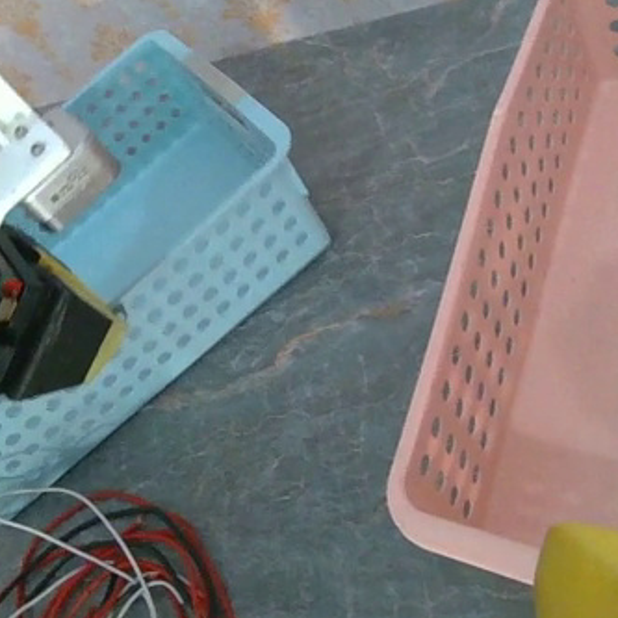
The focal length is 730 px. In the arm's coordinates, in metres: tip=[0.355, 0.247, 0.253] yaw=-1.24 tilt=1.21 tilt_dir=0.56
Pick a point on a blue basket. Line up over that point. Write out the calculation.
Blue basket: pixel (190, 242)
Spot straight below the gripper: below the picture
Offset right in the picture ≈ -0.110 m
Offset up in the picture ≈ 0.222 m
Picture right, in the arm's axes = (cos(yaw), sin(yaw)) = (cos(-1.24), sin(-1.24)) = (0.325, -0.946)
Picture up, in the arm's axes = (-sin(yaw), cos(yaw)) = (0.946, 0.325)
Move = offset right * picture right + offset up * picture up = -0.110 * (0.325, -0.946) + 0.222 * (0.946, 0.325) = (0.174, 0.176) m
Target = tip + move = (0.355, 0.247) + (0.174, 0.176) = (0.529, 0.423) m
Length of the move = sqrt(0.174^2 + 0.176^2) = 0.247 m
Lined up to begin with (within 0.02 m)? 0.247 >= 0.02, so no
